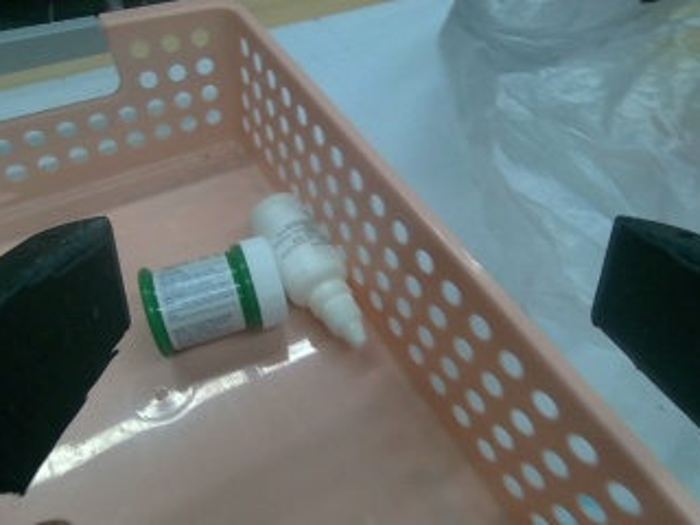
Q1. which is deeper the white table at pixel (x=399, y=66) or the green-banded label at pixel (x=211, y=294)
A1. the white table

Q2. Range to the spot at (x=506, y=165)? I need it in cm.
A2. approximately 30.1 cm

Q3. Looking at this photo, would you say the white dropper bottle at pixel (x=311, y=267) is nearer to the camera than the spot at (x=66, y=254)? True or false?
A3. false

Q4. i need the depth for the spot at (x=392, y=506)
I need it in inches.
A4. approximately 7.3 in

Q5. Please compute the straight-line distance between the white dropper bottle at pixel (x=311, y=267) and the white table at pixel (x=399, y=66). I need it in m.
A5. approximately 0.215 m

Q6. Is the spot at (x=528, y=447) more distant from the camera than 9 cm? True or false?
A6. true

